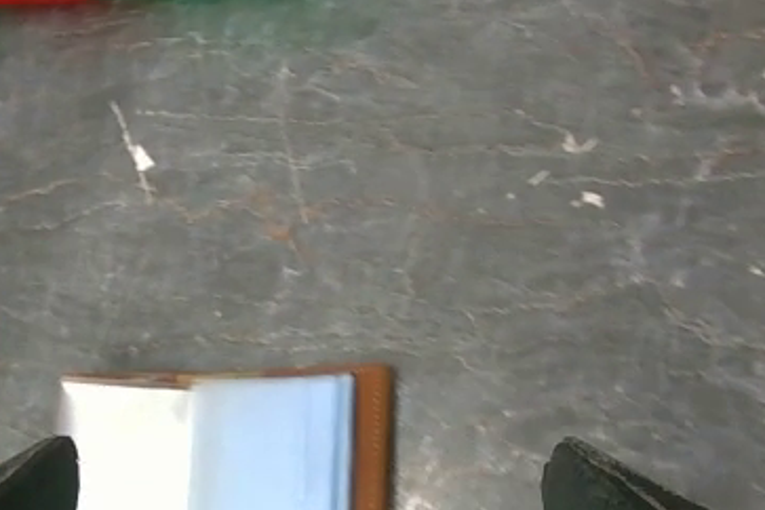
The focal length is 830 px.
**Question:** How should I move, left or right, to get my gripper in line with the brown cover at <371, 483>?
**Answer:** Right.

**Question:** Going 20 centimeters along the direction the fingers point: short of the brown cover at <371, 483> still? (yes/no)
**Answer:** No.

